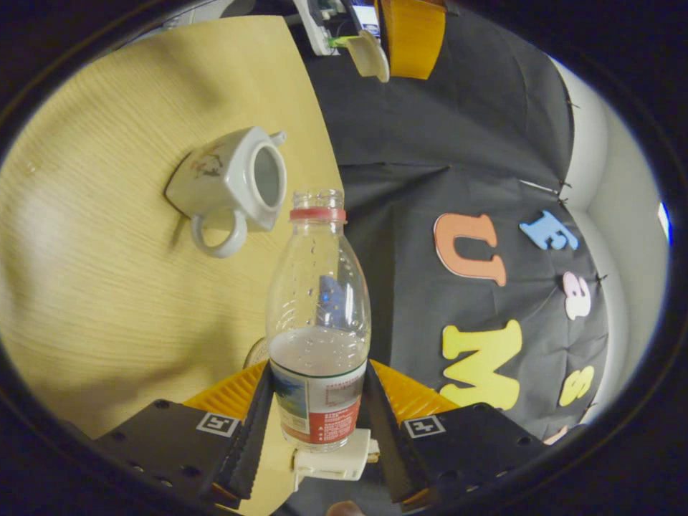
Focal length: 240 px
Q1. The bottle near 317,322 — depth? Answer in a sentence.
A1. Looking through the camera, the bottle near 317,322 is about 100 mm away.

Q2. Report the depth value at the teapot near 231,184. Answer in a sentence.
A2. Along the camera's viewing axis, the teapot near 231,184 is 133 mm out.

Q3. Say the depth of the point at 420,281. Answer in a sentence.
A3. The camera sees the point at 420,281 at a depth of 676 mm.

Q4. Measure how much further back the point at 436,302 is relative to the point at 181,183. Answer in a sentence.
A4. Subtracting the depth of the point at 181,183 from that of the point at 436,302 gives 503 mm.

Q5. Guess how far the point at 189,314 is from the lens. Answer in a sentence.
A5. Relative to the camera, the point at 189,314 sits at a depth of 175 mm.

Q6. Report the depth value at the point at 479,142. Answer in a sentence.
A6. The estimated depth of the point at 479,142 from the camera is 772 mm.

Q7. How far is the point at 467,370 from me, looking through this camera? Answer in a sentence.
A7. Measured from the camera, the point at 467,370 is 515 mm away.

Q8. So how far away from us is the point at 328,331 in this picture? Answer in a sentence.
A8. In this image, the depth of the point at 328,331 is roughly 101 mm.

